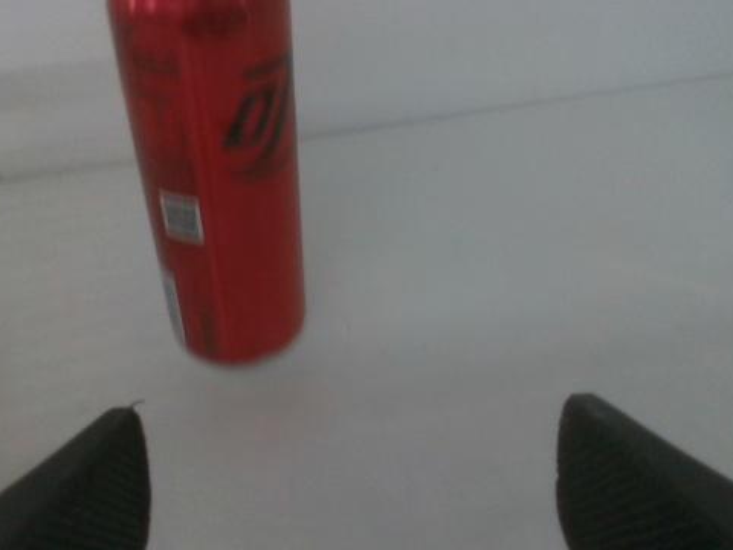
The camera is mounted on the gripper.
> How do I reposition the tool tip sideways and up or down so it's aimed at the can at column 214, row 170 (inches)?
left by 1.6 inches; up by 1.0 inches
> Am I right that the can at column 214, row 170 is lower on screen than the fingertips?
no
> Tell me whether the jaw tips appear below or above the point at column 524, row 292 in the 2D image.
below
